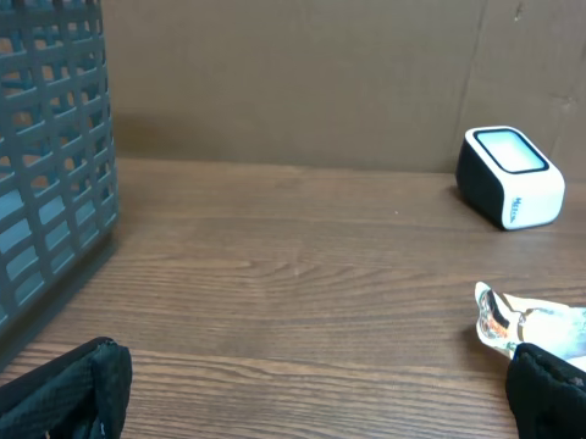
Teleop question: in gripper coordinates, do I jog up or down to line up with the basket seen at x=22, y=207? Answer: down
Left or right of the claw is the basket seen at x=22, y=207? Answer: left
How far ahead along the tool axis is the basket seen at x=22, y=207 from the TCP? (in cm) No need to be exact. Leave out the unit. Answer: 17
